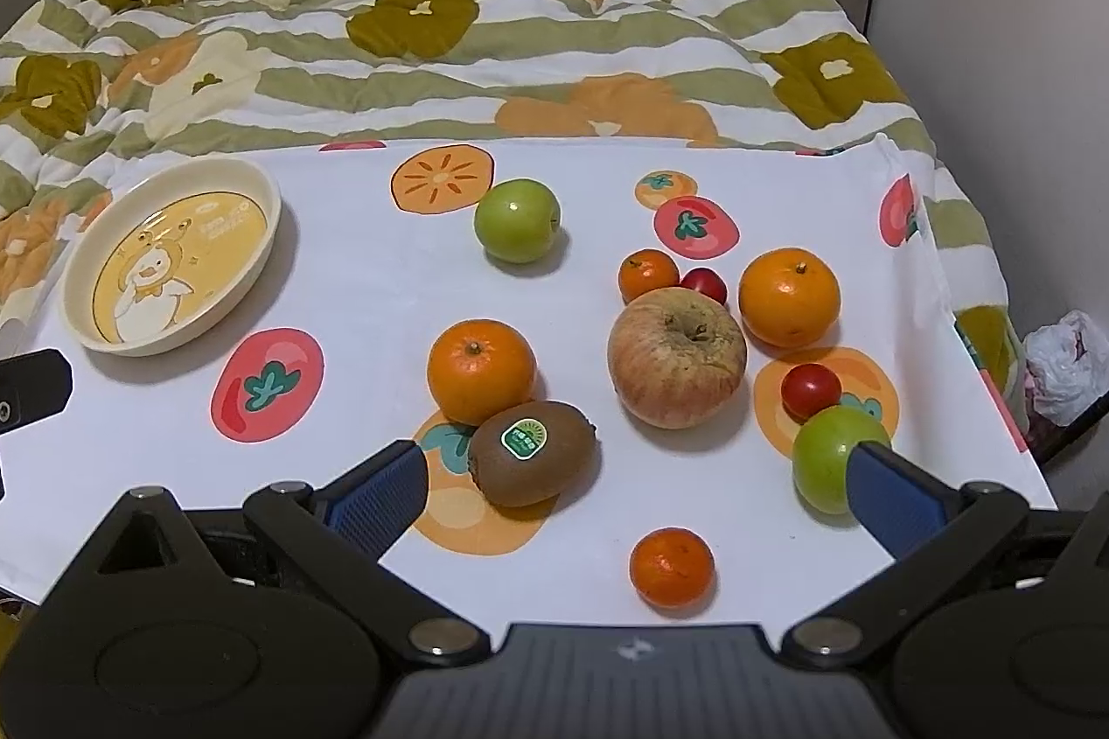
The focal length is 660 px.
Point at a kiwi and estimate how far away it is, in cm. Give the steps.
Location: (522, 458)
Opposite edges: (471, 474), (594, 429)
Apparent size = √((594 − 471)² + (474 − 429)²) = 131 px
Actual size ≈ 6.4 cm
Distance from the camera = focal length × actual size / apparent size = 660 × 6.4 / 131 = 32.2 cm
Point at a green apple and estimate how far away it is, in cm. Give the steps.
Location: (517, 218)
Opposite edges: (474, 221), (559, 221)
Apparent size = 559 − 474 = 85 px
Actual size ≈ 5.4 cm
Distance from the camera = focal length × actual size / apparent size = 660 × 5.4 / 85 = 41.9 cm
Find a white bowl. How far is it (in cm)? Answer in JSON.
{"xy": [172, 257], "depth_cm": 40.7}
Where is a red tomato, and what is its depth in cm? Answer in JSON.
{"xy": [269, 383], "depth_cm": 35.1}
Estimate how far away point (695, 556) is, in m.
0.274
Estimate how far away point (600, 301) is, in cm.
40.6
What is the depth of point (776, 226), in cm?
45.8
